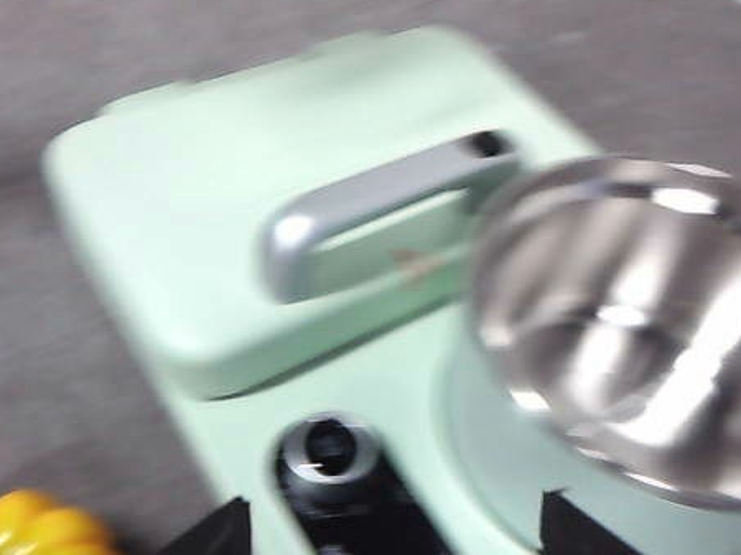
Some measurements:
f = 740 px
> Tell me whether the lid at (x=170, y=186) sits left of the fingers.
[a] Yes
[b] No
a
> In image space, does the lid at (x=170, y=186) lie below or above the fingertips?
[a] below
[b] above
b
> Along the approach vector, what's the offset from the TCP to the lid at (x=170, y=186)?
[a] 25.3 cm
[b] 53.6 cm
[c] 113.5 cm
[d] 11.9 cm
a
